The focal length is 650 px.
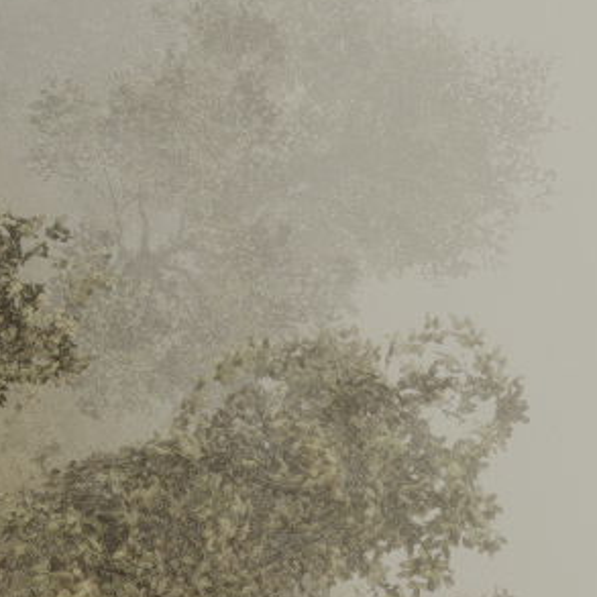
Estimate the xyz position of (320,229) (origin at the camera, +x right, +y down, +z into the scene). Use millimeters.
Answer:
(1026, -2551, 24578)

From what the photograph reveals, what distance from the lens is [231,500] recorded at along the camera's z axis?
790 centimetres

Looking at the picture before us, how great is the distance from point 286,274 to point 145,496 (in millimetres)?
12626

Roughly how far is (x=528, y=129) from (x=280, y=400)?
1145 centimetres

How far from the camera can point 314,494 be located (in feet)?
23.3

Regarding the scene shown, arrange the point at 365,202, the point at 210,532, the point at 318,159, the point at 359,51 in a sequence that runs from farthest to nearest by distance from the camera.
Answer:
the point at 318,159 → the point at 365,202 → the point at 359,51 → the point at 210,532

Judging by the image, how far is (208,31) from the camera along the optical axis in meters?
16.3

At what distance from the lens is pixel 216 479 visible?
8195 mm

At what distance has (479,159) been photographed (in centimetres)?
2105

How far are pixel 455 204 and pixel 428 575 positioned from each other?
47.9 feet

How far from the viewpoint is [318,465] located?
700 cm

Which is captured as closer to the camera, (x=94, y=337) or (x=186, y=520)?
(x=186, y=520)

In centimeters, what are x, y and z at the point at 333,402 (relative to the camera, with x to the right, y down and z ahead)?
(42, 112, 698)

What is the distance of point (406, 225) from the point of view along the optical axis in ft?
63.7

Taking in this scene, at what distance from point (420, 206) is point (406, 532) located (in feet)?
46.5

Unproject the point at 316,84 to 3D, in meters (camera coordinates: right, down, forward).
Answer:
(0.75, -6.59, 20.68)

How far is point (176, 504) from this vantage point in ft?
27.5

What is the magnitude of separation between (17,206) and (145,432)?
11425mm

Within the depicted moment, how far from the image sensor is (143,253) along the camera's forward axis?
2020 cm

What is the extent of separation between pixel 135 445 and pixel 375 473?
4207mm

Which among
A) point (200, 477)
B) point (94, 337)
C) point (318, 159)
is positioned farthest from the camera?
point (318, 159)

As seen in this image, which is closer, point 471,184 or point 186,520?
point 186,520
